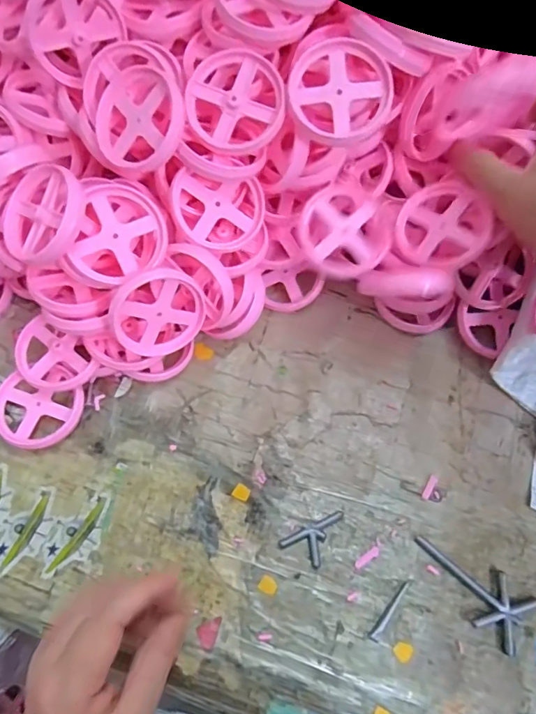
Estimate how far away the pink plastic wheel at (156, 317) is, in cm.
33.0
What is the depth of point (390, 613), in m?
0.313
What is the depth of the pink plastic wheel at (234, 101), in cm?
31.2
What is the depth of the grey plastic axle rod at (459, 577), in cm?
32.4
